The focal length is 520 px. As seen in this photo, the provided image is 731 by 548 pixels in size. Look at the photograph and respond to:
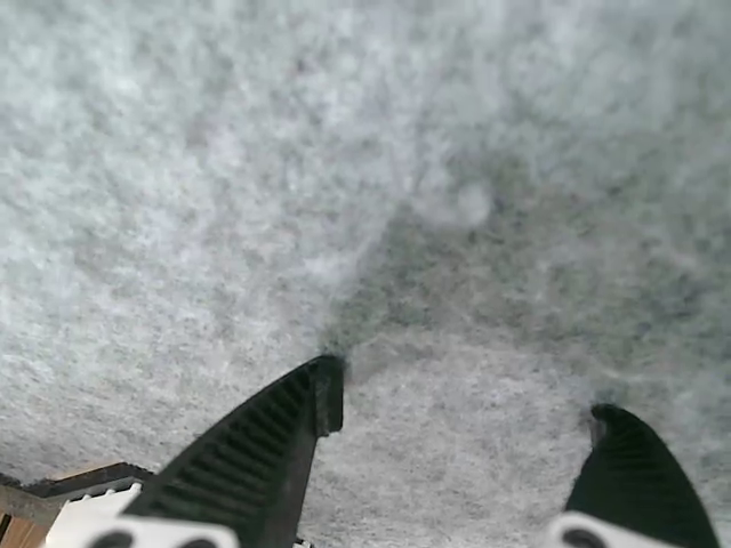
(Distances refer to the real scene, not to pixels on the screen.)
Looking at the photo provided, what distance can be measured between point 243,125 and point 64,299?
0.07m

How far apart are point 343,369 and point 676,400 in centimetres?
6.9

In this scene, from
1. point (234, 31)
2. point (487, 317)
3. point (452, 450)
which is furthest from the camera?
point (452, 450)

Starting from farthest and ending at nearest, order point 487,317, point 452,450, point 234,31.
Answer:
point 452,450
point 487,317
point 234,31

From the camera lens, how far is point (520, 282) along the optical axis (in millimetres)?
92

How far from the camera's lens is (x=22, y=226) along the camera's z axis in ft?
0.35

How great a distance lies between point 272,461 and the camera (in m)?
0.09

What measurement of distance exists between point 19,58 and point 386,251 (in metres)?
0.07

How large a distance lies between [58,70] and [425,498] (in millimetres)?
138

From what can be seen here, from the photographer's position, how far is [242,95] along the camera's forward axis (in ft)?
0.26

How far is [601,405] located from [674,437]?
19 mm

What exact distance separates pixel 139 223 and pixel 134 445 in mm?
100

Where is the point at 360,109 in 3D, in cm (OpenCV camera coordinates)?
(0.0, -2.3, 7.6)

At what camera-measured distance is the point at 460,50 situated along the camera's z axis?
0.07 metres

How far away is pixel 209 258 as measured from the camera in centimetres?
10.5

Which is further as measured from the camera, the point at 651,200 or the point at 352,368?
the point at 352,368

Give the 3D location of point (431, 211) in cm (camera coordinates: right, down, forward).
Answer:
(1.2, -0.9, 8.6)

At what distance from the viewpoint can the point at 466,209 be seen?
0.08 m

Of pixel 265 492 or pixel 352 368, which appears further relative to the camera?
pixel 352 368

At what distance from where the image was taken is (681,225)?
3.03 inches

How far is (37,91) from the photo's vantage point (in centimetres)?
8.4

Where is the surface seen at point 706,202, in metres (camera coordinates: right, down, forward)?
(0.049, -0.009, 0.073)

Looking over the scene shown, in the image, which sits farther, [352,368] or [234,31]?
[352,368]
